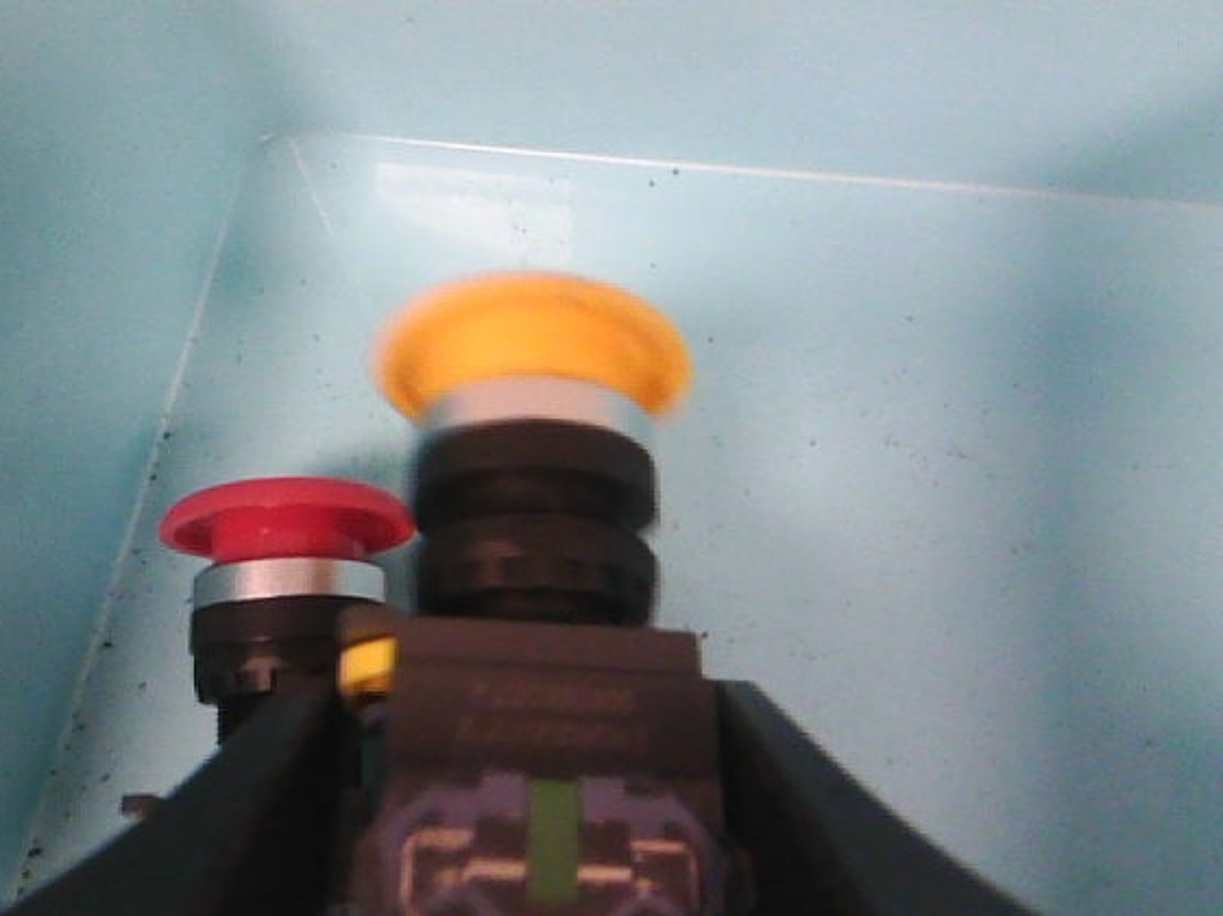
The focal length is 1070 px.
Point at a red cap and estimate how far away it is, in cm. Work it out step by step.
Pixel: (271, 517)
Edge pixels: (285, 478), (287, 556)
Apparent span = sqrt((287 - 285)**2 + (556 - 478)**2) = 78 px
True span ~ 1.2 cm
Depth = focal length * true span / apparent span = 1070 * 1.2 / 78 = 16.5 cm
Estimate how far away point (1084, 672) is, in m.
0.178
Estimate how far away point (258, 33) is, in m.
0.195
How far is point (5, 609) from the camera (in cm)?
16.3
